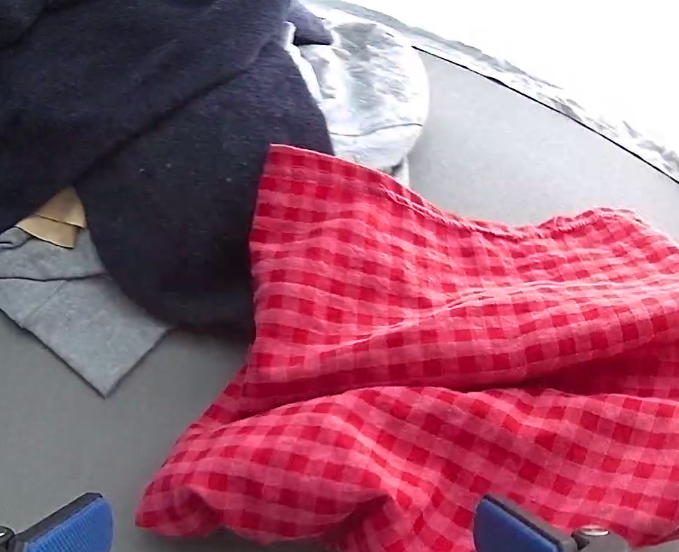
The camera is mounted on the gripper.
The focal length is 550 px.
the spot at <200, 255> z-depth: 30 cm
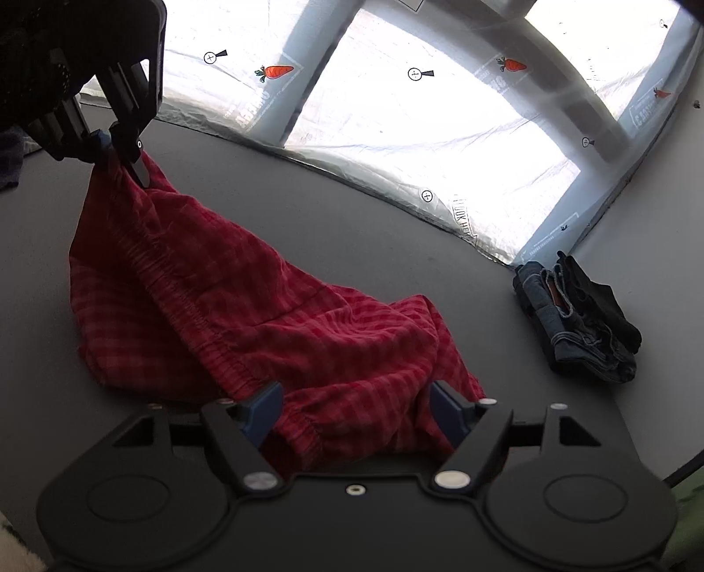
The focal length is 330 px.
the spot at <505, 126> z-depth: 59 cm
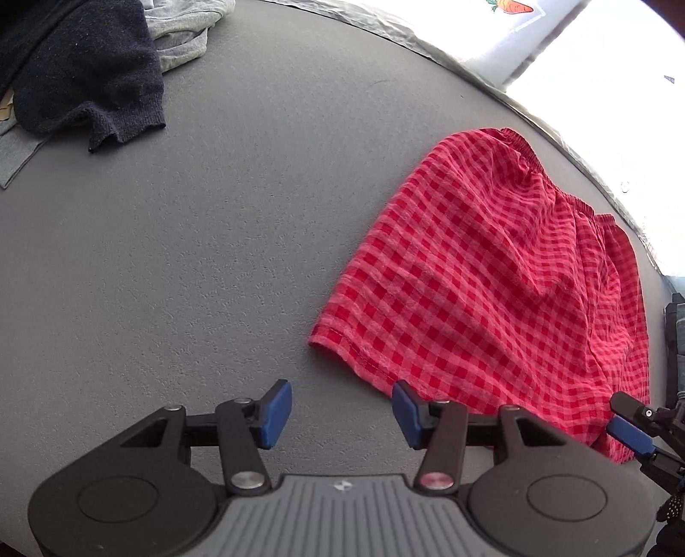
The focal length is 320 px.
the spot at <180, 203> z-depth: 19 cm
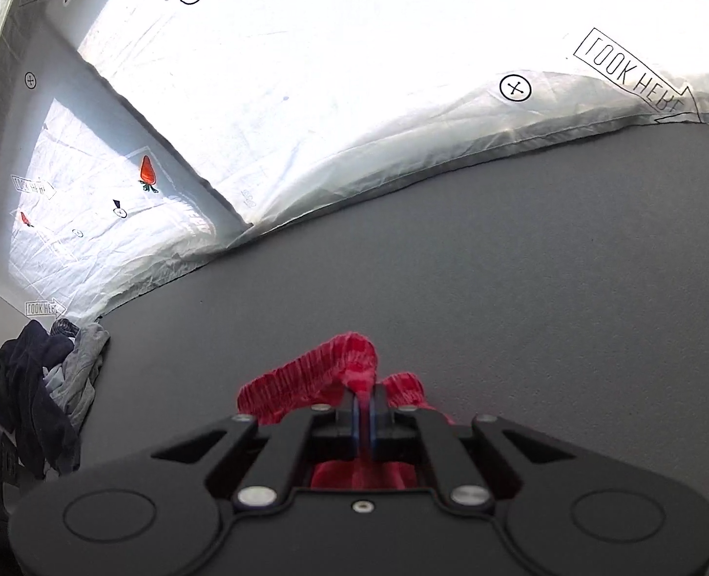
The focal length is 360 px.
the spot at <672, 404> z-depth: 12 cm
